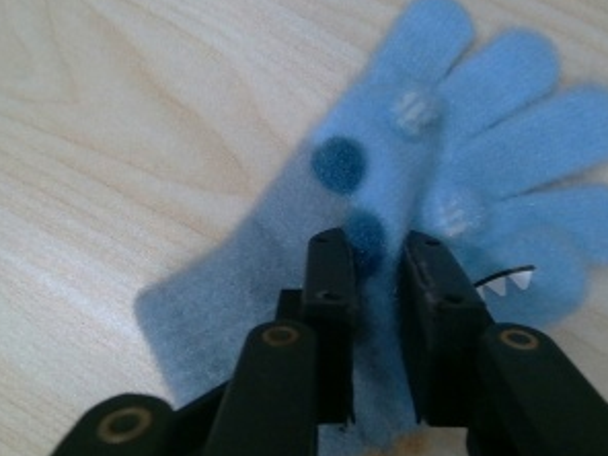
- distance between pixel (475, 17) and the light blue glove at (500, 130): 32 mm.
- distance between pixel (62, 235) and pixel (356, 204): 85 mm.
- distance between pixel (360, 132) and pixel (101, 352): 90 mm.
